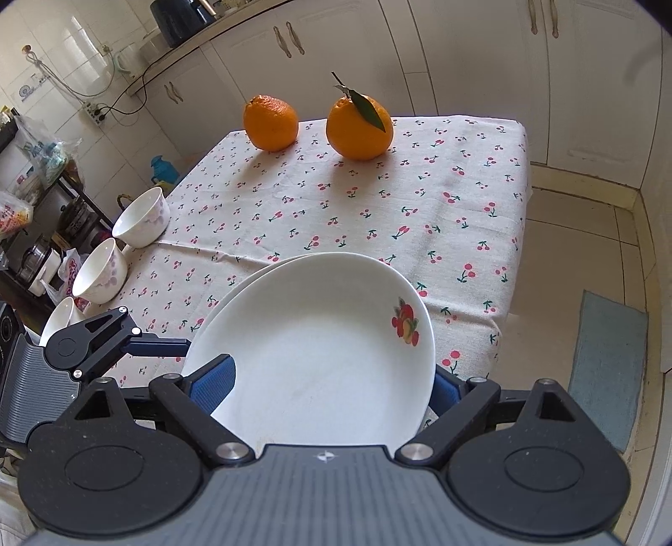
Which of the spot at [415, 199] and the spot at [528, 116] is the camera farther from?
The farther one is the spot at [528, 116].
Compute the norm of the vector from the spot at [367, 222] to the spot at [529, 375]. Report lengths in inches.
My estimate is 24.4 in.
Camera-to-spot at [367, 222] range, in inches?
The spot at [367, 222] sits about 11.7 in away.
Estimate how far from the lens the spot at [188, 277] is. Report lengths in inches.
It's 13.9 in away.
What is the direct line distance between the spot at [415, 199] and the spot at [547, 151], in inches?
The distance is about 34.1 in.
Please compute the straight-line distance between the spot at [188, 277] and the spot at [528, 116]. Report lengths in inches.
Approximately 39.6 in.
Determine whether the spot at [529, 375] or the spot at [547, 151] is closer to the camera.
I'd say the spot at [529, 375].
